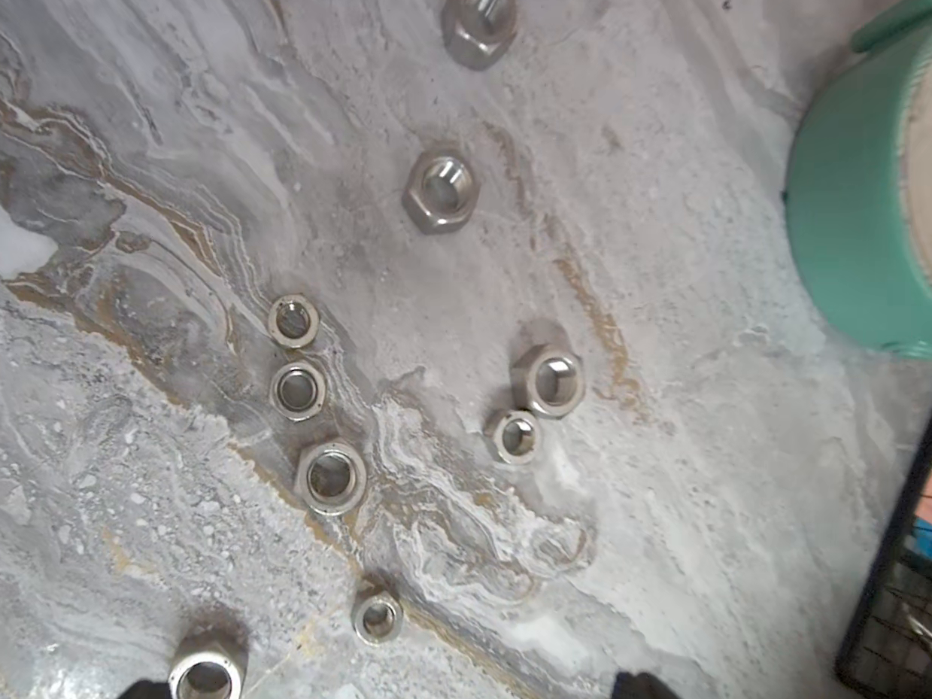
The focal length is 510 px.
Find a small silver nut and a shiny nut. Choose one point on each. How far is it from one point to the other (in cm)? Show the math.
Small silver nut: at (478, 15), depth: about 17.4 cm
Shiny nut: at (207, 670), depth: about 16.8 cm
Offset across the image: about 22.7 cm
Depth offset = 17.4 - 16.8 = 0.6 cm
Distance = sqrt(offset across the image^2 + depth offset^2) = sqrt(22.7^2 + 0.6^2) = 22.7 cm
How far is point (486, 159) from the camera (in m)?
0.186
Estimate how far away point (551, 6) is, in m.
0.189
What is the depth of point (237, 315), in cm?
16.9
